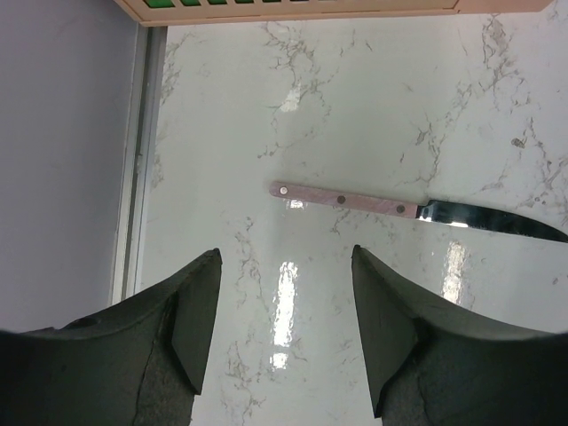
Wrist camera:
1. Checking: how far is the point at (357, 341) from my camera right now?
about 0.283 m
2. Would you say the point at (263, 246) lies more than 0.1 m from where the camera is? Yes or no?
yes
3. At what distance from the camera does the point at (514, 306) appear?
about 0.269 m
4. What's the spatial distance between the point at (172, 260) and the point at (67, 313)?
about 0.103 m
5. How far away does the point at (48, 29) sit from the point where this was shot?
about 0.240 m
6. depth of the point at (67, 313)
about 0.298 m
